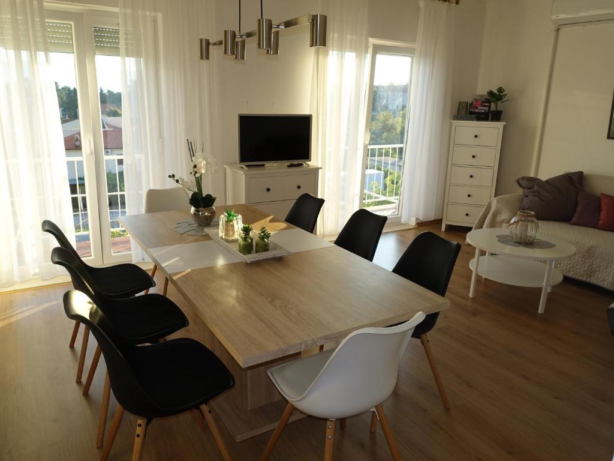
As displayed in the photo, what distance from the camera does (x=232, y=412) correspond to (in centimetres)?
245

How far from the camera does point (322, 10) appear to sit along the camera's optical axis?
4.89m

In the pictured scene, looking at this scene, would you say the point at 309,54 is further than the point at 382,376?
Yes

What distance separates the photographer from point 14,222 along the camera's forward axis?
386 cm

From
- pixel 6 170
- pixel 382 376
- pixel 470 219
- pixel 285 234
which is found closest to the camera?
pixel 382 376

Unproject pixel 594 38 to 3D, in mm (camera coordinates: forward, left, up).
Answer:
(5000, -3052, 2040)

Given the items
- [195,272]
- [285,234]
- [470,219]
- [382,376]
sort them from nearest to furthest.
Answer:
[382,376] < [195,272] < [285,234] < [470,219]

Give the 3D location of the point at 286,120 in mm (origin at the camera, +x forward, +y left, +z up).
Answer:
(4805, 211, 1116)

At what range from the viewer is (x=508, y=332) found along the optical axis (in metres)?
3.46

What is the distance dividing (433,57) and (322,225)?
2.52 meters

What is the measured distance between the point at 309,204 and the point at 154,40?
208cm

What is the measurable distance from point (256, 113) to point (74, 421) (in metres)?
3.39

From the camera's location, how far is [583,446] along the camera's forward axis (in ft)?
7.57

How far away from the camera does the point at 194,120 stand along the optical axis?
4453mm

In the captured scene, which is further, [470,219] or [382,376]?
[470,219]

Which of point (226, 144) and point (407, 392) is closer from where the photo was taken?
point (407, 392)

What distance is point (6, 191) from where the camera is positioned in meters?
3.76

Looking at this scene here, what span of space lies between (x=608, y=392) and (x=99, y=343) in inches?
110

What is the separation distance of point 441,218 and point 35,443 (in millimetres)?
5529

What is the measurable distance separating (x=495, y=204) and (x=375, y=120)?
183 cm

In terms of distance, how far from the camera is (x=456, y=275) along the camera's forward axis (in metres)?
4.55

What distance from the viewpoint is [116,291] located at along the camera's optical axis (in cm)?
279

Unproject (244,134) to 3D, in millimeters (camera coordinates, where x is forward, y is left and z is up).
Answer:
(4605, 607, 935)
